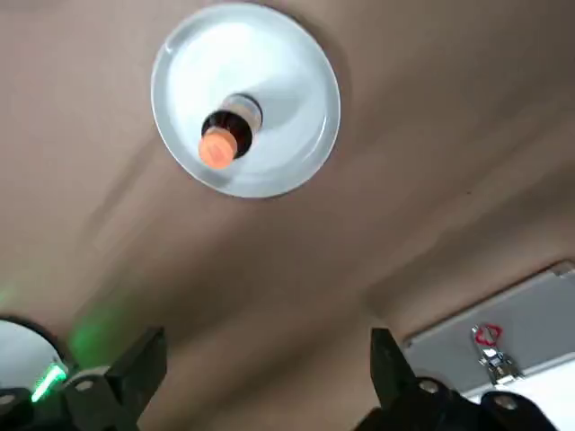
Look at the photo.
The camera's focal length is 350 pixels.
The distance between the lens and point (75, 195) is 43.4 centimeters.
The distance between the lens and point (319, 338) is 54.3 centimeters.
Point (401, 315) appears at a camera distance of 49.9 centimeters.
